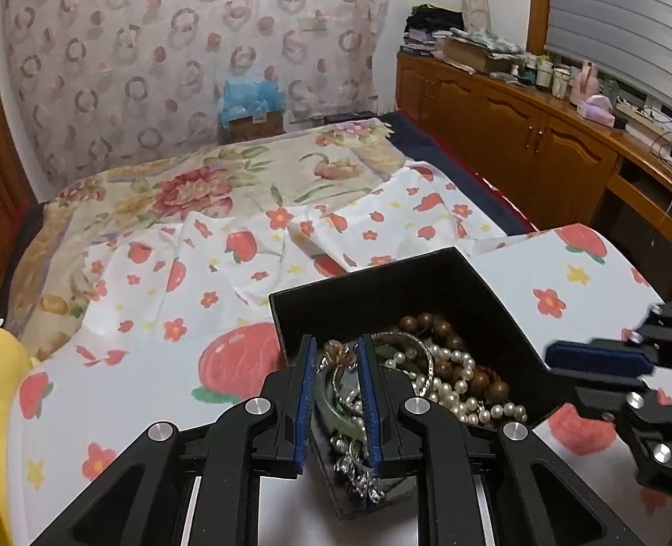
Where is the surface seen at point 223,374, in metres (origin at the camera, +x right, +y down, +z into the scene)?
(-0.079, 0.072, 0.207)

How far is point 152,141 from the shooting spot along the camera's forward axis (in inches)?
61.31

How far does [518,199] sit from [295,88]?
1.406m

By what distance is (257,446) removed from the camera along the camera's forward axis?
0.232 feet

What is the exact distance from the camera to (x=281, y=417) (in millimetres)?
81

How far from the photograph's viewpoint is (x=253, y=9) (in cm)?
127.7

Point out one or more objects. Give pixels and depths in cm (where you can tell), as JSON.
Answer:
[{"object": "black open box", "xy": [448, 275], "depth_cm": 21.3}, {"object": "small bronze earring", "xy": [338, 354]}]

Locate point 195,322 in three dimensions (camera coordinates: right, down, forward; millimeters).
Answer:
(-234, 84, 493)

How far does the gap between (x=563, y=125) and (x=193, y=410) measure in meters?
1.435

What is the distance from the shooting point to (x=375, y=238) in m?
0.689

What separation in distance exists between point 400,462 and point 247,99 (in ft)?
6.253

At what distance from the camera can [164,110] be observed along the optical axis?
146.8 centimetres

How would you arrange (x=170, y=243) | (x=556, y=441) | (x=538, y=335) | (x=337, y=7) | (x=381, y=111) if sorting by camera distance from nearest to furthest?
(x=556, y=441), (x=538, y=335), (x=170, y=243), (x=337, y=7), (x=381, y=111)

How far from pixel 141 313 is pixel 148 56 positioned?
1554 mm

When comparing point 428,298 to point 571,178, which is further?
point 571,178

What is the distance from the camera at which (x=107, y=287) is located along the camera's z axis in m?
0.546

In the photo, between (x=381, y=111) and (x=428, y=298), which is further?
(x=381, y=111)

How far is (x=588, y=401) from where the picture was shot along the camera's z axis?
0.093 m
